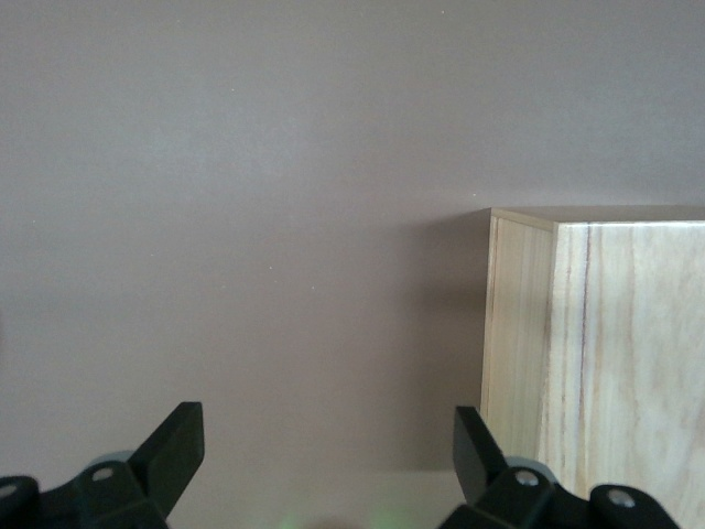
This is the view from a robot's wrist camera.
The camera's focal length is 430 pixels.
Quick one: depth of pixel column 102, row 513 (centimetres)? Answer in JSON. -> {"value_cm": 8.5}
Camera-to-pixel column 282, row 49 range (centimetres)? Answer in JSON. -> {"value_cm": 54.9}
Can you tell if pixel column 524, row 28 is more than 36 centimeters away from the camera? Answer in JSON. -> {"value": true}
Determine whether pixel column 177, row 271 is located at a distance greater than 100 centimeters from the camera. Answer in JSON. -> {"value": false}
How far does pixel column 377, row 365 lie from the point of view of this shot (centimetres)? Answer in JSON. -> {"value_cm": 63.4}
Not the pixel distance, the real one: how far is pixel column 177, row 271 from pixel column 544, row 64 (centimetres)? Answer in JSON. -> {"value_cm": 57.1}
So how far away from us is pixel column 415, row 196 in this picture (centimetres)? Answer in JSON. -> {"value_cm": 58.4}
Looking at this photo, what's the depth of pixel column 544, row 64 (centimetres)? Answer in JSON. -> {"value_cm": 54.8}
